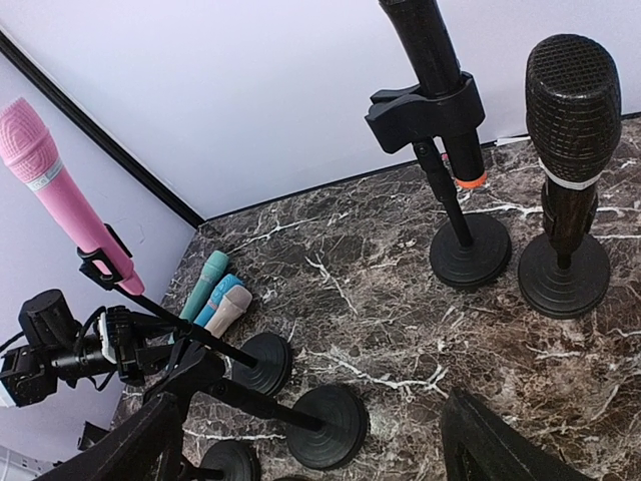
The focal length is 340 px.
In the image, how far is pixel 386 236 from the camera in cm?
51.5

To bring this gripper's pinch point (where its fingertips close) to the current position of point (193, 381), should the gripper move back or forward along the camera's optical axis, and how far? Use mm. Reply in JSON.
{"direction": "forward", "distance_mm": 148}

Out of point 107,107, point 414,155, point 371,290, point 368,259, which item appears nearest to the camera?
point 371,290

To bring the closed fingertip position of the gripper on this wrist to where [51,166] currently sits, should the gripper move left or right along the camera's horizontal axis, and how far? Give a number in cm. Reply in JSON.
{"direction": "left", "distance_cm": 20.9}

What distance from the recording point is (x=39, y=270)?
0.625 m

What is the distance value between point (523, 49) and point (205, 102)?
1.873 ft

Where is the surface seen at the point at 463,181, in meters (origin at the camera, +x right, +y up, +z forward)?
(0.147, 0.057, 0.308)

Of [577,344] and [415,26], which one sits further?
[577,344]

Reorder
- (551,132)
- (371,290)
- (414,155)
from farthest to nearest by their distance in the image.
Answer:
(414,155)
(371,290)
(551,132)

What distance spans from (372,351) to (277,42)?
18.79 inches

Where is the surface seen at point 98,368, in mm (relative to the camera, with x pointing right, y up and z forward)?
(-271, -162, 359)

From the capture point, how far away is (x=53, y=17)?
48.4cm

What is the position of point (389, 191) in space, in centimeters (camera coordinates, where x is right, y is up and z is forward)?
(13.2, 8.4, 57.1)

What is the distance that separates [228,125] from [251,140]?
0.058 meters

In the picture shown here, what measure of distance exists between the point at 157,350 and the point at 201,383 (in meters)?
0.184

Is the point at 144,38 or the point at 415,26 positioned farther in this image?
the point at 144,38

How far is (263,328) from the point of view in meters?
0.551

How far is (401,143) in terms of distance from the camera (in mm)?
289

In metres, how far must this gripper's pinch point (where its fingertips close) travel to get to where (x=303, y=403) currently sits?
0.345

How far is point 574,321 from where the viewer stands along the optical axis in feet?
0.915

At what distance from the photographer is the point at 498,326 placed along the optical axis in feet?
1.093

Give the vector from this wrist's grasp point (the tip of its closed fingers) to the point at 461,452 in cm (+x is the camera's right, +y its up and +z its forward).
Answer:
(4.3, -0.9, -1.3)

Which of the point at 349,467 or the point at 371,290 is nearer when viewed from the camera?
the point at 349,467

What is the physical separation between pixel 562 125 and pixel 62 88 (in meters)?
0.998

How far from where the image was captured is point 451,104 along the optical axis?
23.9 cm

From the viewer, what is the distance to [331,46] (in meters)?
0.468

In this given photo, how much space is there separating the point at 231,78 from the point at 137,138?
14.23 inches
